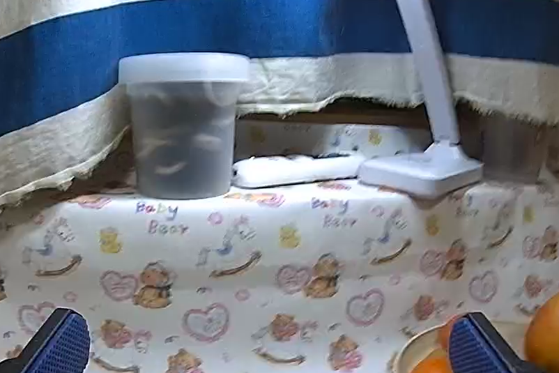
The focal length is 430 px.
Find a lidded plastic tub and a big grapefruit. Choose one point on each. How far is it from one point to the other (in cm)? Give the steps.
Lidded plastic tub: at (186, 125), depth ≈ 30.5 cm
Big grapefruit: at (557, 344), depth ≈ 23.4 cm
Difference in the image plane ≈ 30.4 cm
Depth difference = 30.5 - 23.4 = 7.1 cm
Total distance = √(difference in the image plane² + depth difference²) = √(30.4² + 7.1²) = 31.2 cm
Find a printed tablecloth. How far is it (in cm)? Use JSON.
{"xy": [198, 351], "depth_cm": 31.4}
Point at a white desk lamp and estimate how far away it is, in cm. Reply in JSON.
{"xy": [422, 170], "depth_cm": 34.8}
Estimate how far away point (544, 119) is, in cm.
33.2
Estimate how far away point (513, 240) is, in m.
0.38
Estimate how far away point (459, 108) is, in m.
0.44
